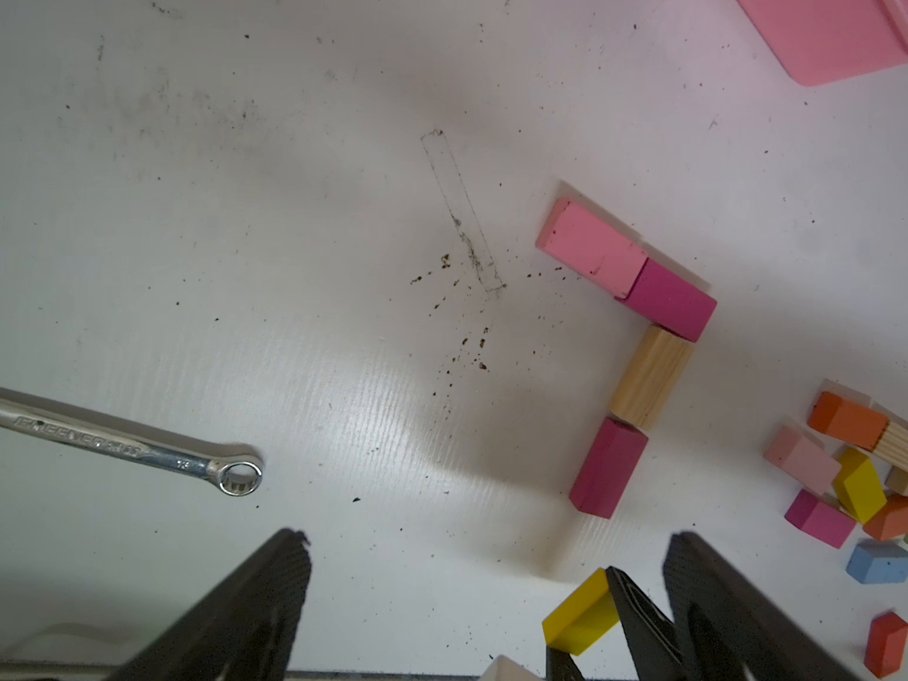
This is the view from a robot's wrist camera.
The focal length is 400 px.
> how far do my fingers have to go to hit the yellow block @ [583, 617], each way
5.5 cm to the right, 15.8 cm down and 7.2 cm forward
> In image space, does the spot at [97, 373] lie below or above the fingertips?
above
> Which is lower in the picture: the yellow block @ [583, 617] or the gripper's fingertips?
the yellow block @ [583, 617]
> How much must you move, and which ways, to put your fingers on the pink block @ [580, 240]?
5.0 cm to the right, 2.9 cm up and 15.2 cm forward
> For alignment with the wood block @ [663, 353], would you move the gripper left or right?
right
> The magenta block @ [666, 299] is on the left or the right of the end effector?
right
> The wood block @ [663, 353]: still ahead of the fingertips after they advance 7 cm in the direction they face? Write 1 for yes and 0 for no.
1
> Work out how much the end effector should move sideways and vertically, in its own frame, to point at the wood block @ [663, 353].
11.0 cm to the right and 3.9 cm down
